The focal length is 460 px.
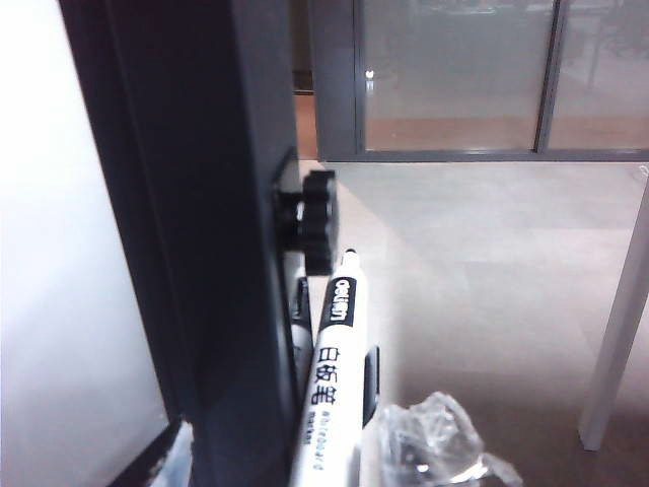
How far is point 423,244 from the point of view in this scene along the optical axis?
1822 mm

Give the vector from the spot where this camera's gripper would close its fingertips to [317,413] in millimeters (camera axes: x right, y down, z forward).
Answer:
(6, 1, 7)

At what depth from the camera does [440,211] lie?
2070mm

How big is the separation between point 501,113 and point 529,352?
1.553m

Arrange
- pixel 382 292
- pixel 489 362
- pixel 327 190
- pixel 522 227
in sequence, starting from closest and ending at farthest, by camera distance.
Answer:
pixel 327 190 < pixel 489 362 < pixel 382 292 < pixel 522 227

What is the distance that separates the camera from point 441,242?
182.6 cm

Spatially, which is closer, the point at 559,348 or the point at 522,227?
the point at 559,348

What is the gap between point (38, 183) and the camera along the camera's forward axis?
0.321 feet

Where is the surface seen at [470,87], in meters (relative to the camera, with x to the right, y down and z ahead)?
(0.721, -0.796, 2.389)

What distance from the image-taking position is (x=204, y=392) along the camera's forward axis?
103 millimetres

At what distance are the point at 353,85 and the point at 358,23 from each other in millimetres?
292

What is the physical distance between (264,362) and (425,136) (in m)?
2.566

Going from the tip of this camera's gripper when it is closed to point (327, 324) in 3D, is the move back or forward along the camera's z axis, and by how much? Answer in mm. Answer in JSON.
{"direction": "forward", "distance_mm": 32}

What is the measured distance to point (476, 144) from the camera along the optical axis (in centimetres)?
252.9

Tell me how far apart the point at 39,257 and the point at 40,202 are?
1.4cm

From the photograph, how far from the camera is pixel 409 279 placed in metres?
1.608

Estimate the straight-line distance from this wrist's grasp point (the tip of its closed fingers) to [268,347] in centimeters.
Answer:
1.6

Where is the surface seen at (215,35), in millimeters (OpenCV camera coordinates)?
(-17, -30, 67)

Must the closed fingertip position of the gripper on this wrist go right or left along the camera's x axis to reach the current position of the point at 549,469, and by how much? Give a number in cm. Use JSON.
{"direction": "right", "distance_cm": 47.5}

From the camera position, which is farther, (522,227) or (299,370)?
(522,227)

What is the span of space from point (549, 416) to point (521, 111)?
1.784 meters

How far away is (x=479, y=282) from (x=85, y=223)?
62.47 inches

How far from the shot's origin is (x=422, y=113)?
247.1 cm

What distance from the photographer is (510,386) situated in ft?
3.872

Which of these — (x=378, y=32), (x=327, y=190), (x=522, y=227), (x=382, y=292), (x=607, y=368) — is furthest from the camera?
(x=378, y=32)

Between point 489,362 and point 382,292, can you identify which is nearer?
point 489,362

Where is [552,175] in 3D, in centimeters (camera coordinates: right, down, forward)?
(115.8, -35.0, 241.9)
